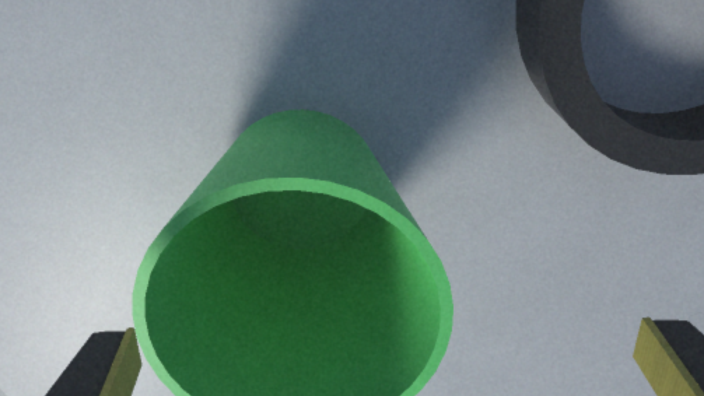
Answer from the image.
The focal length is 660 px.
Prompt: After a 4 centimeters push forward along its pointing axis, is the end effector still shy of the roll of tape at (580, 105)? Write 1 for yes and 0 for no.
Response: 1

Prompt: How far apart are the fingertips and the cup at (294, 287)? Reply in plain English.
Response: From the fingertips, the distance to the cup at (294, 287) comes to 8.4 centimeters.

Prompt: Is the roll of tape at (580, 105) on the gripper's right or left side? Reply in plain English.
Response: The lateral correction needed for the roll of tape at (580, 105) is to the right.

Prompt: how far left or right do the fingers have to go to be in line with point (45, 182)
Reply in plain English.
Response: In the left-right direction, point (45, 182) is displaced from the claw by 10.8 centimeters left.

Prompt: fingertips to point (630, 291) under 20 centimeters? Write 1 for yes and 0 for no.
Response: 1

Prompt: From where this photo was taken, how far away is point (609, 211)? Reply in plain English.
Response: From where the picture was taken, point (609, 211) is about 22.8 centimeters away.

